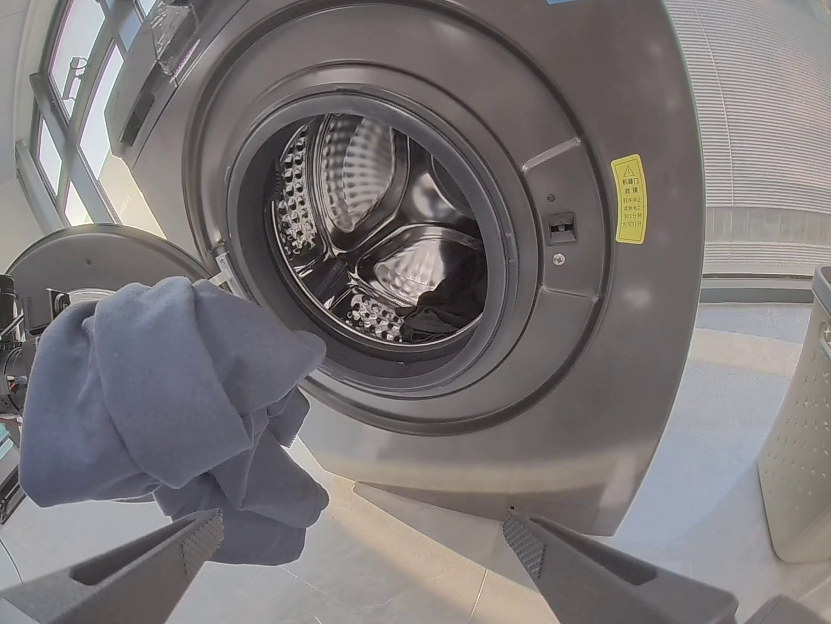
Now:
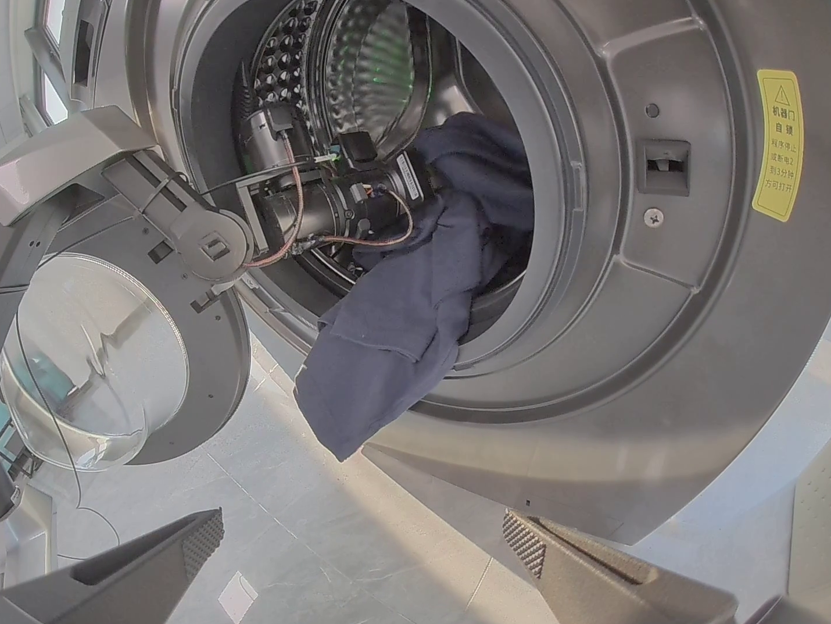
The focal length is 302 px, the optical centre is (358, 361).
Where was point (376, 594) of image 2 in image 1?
[381, 619]
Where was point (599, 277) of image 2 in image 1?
[531, 301]
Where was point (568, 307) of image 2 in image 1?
[515, 324]
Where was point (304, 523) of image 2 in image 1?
[301, 561]
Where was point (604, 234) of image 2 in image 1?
[531, 272]
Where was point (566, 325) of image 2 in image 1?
[516, 338]
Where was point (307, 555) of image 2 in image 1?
[307, 592]
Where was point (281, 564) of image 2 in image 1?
[281, 603]
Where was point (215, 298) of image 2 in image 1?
hidden
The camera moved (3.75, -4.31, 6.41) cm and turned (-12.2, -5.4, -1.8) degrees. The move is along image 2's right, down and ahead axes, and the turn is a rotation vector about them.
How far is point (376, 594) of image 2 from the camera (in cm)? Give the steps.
In image 1: (381, 619)
Lens distortion: too large to triangulate
Depth: about 40.3 cm
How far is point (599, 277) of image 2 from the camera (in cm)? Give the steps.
In image 1: (531, 301)
Lens distortion: too large to triangulate
Depth: about 11.9 cm
